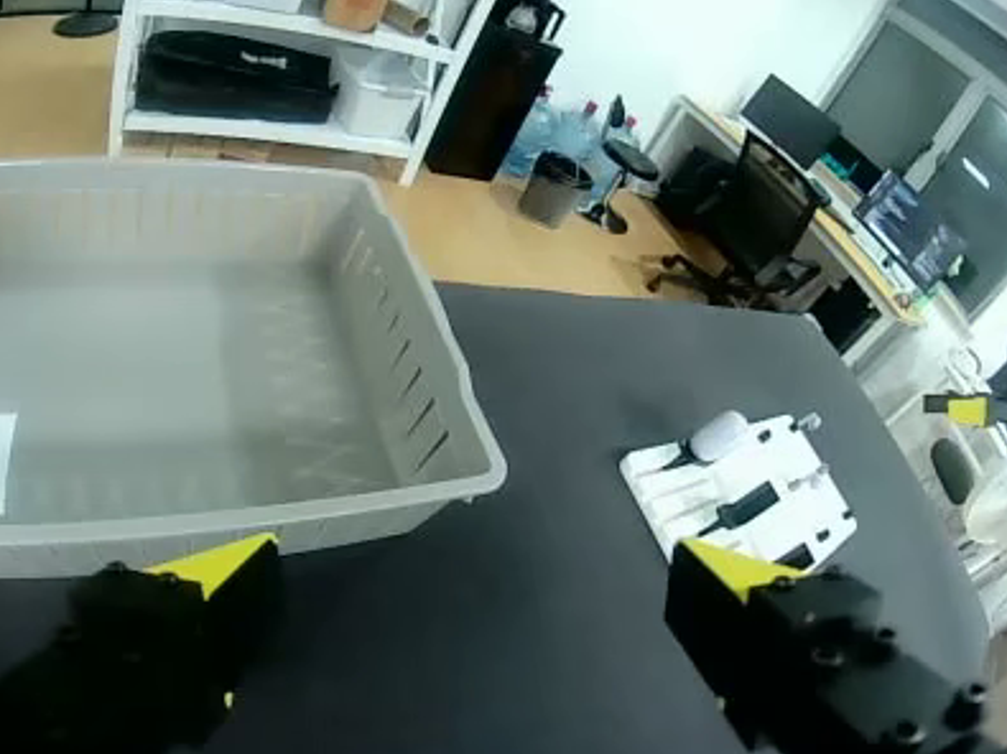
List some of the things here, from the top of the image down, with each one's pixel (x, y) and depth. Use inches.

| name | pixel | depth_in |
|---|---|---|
| black case | [182, 72] | 56.3 |
| white plastic bin | [378, 95] | 69.7 |
| computer monitor | [776, 110] | 96.3 |
| plastic water bottle | [539, 131] | 92.5 |
| plastic water bottle | [577, 136] | 93.6 |
| black stool | [628, 159] | 93.1 |
| black trash can | [557, 184] | 84.8 |
| computer monitor | [893, 210] | 75.3 |
| black office chair | [758, 220] | 75.2 |
| white plastic tray | [811, 518] | 16.7 |

